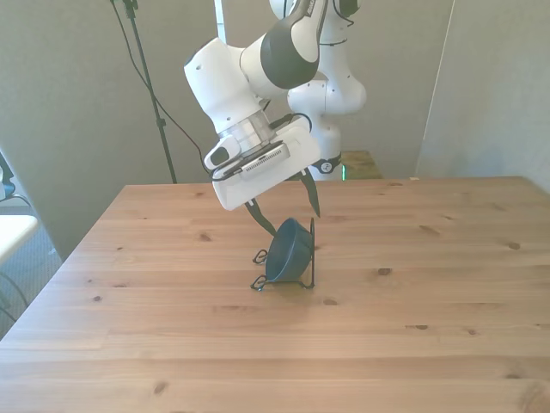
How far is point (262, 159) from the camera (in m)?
0.583
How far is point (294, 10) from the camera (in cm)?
53.9
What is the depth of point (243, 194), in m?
0.591
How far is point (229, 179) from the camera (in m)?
0.583
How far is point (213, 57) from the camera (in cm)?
50.8
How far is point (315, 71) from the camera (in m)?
0.543
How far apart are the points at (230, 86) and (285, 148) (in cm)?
13.7
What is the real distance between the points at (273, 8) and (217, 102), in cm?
30.3
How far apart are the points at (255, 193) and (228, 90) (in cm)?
17.6
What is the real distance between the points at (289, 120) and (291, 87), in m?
0.060
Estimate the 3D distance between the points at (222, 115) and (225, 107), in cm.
1.5
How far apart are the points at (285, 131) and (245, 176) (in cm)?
10.4
